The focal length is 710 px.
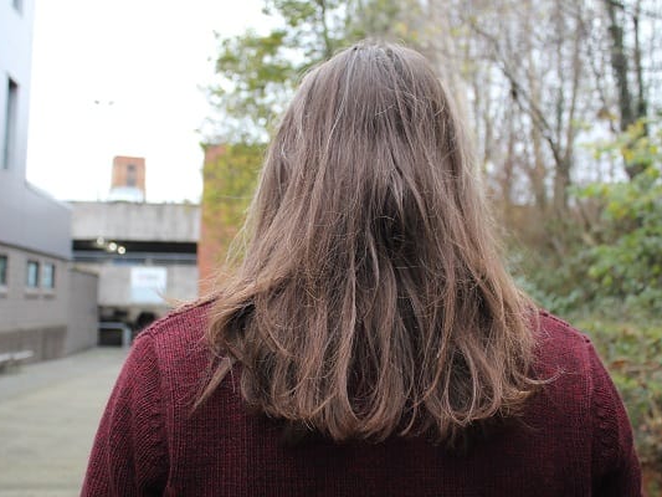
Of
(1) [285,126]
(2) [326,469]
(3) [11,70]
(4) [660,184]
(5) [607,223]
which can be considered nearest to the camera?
(2) [326,469]

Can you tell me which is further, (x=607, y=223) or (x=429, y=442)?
(x=607, y=223)

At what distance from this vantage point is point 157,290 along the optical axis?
5.16ft

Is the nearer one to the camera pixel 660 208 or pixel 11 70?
pixel 660 208

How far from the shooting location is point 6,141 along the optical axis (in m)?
17.2

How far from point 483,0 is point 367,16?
251 cm

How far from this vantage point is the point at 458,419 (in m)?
1.14

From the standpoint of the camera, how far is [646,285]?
714 centimetres

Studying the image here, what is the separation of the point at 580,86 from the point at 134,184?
2634 centimetres

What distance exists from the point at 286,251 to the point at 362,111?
0.99 feet

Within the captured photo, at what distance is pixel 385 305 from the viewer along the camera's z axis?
1192mm

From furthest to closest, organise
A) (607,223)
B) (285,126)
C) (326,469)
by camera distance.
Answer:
1. (607,223)
2. (285,126)
3. (326,469)

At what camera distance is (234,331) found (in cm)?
119

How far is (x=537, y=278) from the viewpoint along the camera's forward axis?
1023 centimetres

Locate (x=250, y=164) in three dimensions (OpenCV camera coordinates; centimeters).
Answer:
(-182, -189, 1592)

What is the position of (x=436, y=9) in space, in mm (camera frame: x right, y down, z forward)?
(1874, -4247, 12615)

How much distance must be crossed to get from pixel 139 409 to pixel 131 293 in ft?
104

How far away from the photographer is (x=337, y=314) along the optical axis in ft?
3.89

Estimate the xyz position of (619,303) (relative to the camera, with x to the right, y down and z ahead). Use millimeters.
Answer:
(2946, 565, 7291)

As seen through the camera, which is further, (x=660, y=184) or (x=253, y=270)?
(x=660, y=184)

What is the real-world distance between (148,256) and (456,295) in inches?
1371

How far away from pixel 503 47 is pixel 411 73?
1065 centimetres

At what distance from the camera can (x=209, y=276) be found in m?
1.59
